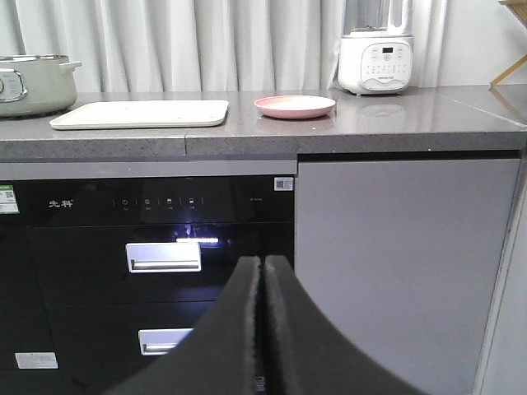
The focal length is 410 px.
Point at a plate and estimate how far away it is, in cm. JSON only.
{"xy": [209, 117], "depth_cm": 94.6}
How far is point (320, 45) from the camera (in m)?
1.364
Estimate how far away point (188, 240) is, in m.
0.909
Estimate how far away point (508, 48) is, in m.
1.355
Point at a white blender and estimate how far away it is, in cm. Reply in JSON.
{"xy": [377, 39], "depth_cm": 115.6}
